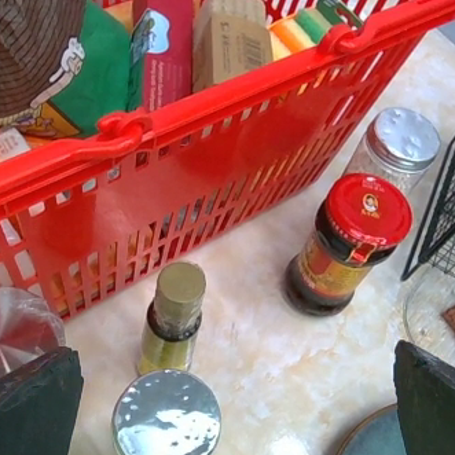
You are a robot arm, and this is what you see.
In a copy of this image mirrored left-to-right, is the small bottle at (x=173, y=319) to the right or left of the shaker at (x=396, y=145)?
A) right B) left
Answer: A) right
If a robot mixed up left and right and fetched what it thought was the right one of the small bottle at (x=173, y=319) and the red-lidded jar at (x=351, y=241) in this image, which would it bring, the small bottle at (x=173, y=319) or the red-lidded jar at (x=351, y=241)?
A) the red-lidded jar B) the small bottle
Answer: B) the small bottle
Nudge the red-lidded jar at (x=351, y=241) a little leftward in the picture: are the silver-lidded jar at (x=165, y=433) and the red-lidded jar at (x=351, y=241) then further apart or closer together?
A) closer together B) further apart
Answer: A) closer together
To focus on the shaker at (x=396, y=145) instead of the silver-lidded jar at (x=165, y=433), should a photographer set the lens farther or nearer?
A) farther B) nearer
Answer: A) farther
